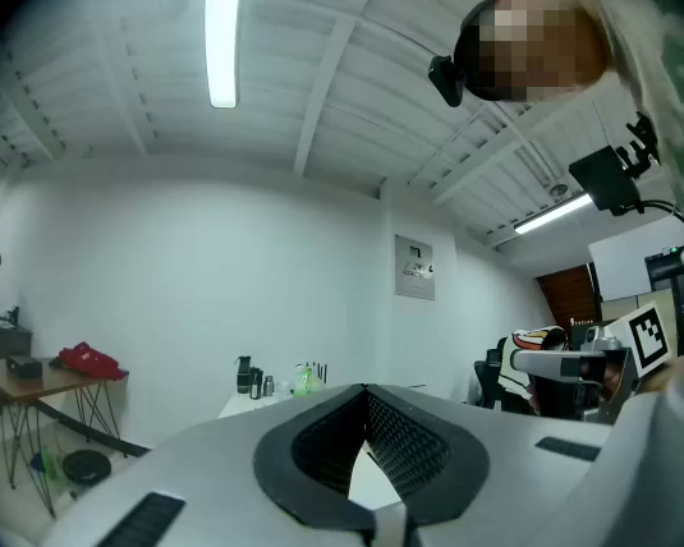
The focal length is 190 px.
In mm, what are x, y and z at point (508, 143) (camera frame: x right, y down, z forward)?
(1390, -1179, 1172)

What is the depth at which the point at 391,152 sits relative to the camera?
173.5cm

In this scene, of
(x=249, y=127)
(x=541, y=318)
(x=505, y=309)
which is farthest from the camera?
(x=541, y=318)

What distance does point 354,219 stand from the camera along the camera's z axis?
6.377ft

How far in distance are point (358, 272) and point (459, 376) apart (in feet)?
5.647

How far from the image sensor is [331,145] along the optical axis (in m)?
1.723

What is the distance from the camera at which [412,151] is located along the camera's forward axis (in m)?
1.678

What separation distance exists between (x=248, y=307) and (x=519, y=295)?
14.177 ft

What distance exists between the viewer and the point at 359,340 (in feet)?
5.298

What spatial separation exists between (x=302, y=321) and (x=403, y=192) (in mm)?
1694

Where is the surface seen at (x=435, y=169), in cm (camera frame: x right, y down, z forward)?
(97.3, -114.6, 182.9)

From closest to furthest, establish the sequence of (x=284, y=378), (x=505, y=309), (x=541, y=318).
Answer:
(x=284, y=378) < (x=505, y=309) < (x=541, y=318)

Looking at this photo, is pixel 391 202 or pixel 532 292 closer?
pixel 391 202

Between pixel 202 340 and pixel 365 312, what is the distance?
1341 millimetres

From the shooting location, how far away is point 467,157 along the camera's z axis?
5.209 ft

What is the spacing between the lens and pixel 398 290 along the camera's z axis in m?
1.616

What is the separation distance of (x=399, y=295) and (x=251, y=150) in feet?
6.720

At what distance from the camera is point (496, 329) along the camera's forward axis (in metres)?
2.303

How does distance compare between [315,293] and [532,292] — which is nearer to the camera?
[315,293]

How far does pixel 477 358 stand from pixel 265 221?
2.914 m

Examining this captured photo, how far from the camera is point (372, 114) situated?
1.383 meters

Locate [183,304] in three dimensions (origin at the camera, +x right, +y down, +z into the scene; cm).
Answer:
(-121.3, 21.1, 126.1)

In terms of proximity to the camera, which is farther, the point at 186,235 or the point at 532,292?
the point at 532,292
